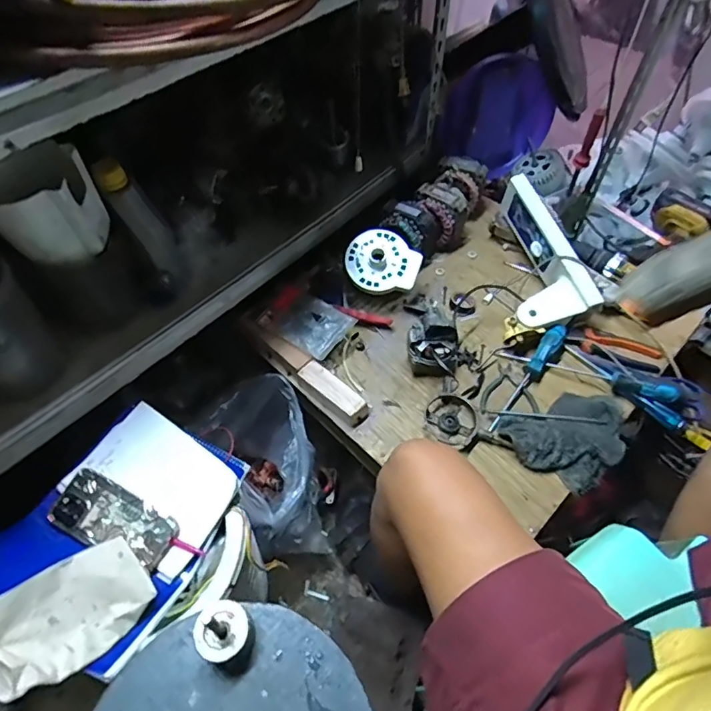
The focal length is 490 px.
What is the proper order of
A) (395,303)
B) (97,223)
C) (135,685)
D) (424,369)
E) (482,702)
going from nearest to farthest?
1. (135,685)
2. (482,702)
3. (97,223)
4. (424,369)
5. (395,303)

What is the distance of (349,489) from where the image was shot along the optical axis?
1.063 metres

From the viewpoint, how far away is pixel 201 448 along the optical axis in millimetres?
707

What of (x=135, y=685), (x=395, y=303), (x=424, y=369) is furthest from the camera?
(x=395, y=303)

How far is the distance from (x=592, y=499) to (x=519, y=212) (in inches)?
23.19

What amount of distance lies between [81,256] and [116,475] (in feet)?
1.011

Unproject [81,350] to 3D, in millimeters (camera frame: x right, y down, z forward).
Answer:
(-412, -8, 736)

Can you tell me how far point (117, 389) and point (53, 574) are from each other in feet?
0.951

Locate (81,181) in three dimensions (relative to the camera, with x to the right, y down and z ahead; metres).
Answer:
(-0.352, -0.224, 0.629)

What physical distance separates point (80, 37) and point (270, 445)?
2.316 feet

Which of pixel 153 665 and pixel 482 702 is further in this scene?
pixel 482 702

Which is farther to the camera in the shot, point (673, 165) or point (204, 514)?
point (673, 165)

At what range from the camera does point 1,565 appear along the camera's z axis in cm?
59.5

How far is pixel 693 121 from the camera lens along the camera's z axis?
1.006 meters

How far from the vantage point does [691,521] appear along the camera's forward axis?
2.202ft

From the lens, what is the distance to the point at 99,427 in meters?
0.857

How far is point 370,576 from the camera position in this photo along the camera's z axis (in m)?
0.938

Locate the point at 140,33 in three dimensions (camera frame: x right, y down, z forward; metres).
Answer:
(-0.213, -0.319, 0.484)

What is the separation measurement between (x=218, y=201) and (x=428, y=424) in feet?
1.758

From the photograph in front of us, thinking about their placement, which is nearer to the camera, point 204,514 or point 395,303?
point 204,514

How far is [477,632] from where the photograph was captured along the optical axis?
449mm

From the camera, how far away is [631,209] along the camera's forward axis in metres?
1.096

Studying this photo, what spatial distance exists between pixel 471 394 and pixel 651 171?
2.281 ft
